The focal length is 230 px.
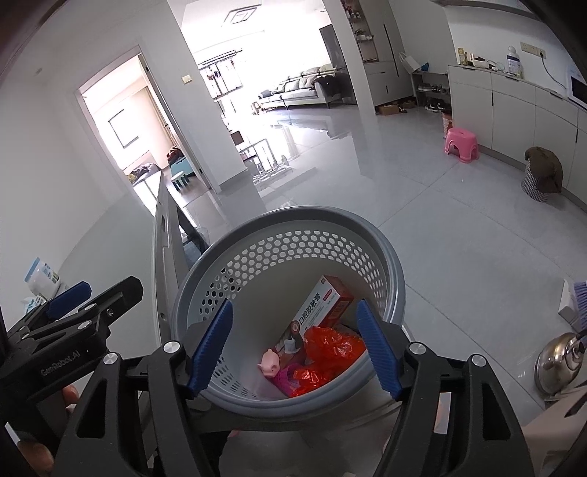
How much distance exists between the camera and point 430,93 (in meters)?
2.45

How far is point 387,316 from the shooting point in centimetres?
16.5

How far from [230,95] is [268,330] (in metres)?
6.76

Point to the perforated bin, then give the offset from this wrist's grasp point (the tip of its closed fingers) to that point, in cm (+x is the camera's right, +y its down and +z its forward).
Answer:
(367, 235), offset (7.9, -5.3, 11.0)

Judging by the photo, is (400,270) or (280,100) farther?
(280,100)

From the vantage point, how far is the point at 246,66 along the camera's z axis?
4.79m

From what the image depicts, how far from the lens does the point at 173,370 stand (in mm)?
61

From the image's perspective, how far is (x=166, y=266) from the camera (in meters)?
0.39

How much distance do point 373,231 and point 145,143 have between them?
639.4 centimetres

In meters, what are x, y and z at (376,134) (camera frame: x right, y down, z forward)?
(0.943, -1.333, 2.228)

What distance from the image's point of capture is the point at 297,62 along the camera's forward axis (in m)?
3.95

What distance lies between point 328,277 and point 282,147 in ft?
9.27

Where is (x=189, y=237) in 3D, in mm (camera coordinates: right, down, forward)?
(-553, -70, 1103)

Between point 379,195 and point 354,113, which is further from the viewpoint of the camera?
point 354,113

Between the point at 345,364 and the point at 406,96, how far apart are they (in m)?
4.14

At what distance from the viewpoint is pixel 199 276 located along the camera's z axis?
11.34 inches

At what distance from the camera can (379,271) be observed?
0.773ft
